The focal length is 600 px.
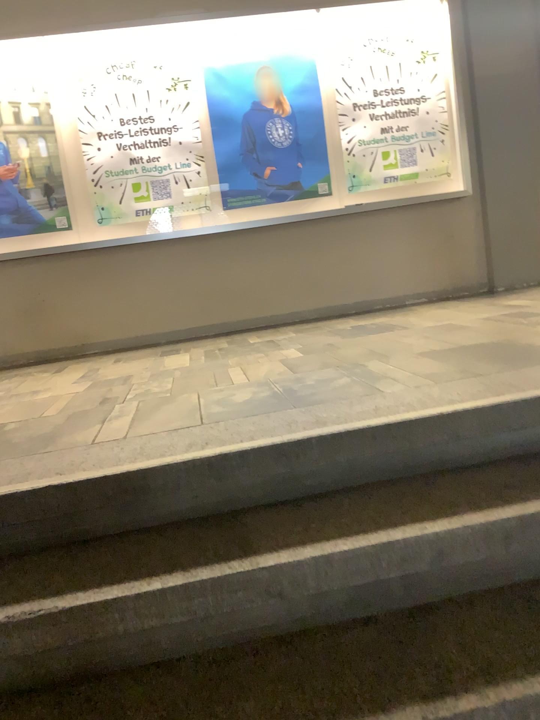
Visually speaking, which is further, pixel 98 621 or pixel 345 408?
pixel 345 408

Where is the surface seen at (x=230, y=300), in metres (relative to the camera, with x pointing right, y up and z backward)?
(-0.29, 0.39, -4.57)

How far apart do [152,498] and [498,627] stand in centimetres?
81

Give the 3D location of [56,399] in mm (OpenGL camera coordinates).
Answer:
(-916, -204, -2580)

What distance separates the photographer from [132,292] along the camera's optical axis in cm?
446

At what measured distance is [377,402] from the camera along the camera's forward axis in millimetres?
1693

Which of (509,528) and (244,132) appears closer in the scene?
(509,528)

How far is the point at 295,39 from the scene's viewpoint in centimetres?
438

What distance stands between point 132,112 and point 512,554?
3.98 m

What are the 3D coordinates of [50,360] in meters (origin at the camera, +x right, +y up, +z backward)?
(-1.59, -0.06, -4.36)

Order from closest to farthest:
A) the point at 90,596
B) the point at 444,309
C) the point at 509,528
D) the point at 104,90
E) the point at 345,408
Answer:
1. the point at 90,596
2. the point at 509,528
3. the point at 345,408
4. the point at 444,309
5. the point at 104,90

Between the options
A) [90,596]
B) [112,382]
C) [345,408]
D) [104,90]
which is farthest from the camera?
[104,90]

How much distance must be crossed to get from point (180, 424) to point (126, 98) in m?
3.29

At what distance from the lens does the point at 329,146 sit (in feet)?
14.8

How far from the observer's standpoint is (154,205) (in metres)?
4.37

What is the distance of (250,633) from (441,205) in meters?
4.11

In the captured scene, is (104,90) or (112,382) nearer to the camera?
(112,382)

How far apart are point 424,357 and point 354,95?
116 inches

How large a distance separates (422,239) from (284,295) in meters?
1.18

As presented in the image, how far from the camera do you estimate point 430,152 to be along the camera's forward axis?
4.59 metres

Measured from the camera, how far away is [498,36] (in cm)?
453

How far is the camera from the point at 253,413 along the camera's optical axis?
178 centimetres

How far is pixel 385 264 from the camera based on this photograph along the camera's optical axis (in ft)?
15.4
